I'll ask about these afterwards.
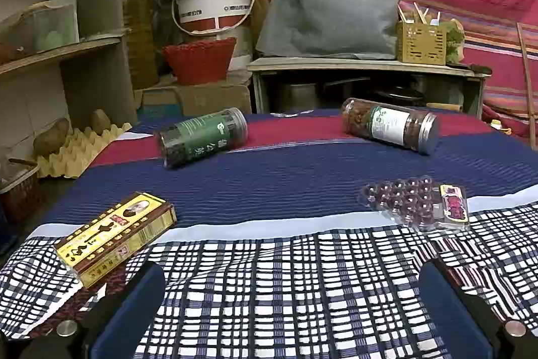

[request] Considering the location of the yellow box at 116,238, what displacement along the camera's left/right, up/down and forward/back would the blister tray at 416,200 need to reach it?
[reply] left 28cm, down 3cm and back 5cm
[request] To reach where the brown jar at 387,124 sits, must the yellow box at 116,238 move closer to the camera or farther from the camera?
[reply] farther
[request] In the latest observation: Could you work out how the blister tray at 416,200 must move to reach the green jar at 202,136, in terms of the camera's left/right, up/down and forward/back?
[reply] left 25cm, up 8cm and forward 13cm
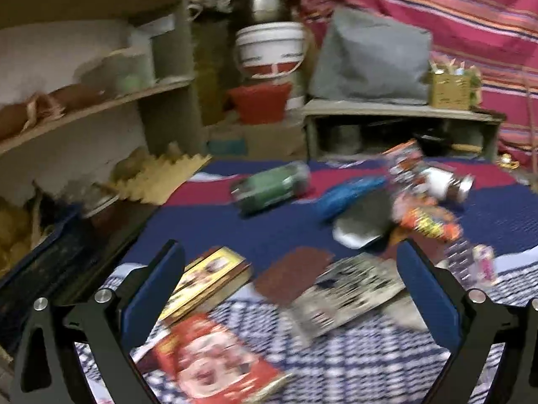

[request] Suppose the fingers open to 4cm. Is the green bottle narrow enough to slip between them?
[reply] no
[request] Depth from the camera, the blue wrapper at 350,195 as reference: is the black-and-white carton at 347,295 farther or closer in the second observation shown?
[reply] closer
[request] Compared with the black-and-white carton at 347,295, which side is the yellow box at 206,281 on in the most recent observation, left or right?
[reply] left
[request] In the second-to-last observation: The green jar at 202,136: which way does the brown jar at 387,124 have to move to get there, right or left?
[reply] left
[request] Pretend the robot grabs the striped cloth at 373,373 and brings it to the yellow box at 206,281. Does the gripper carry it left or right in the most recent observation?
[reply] left
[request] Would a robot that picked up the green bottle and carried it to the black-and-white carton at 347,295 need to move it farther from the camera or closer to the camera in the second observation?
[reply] closer
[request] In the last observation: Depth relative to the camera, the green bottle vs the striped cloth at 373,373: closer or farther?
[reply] farther
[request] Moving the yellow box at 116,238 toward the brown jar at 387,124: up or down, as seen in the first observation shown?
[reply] up
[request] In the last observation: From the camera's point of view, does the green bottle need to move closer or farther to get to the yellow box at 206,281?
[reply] closer
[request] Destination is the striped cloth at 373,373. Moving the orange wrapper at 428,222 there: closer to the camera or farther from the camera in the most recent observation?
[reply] closer
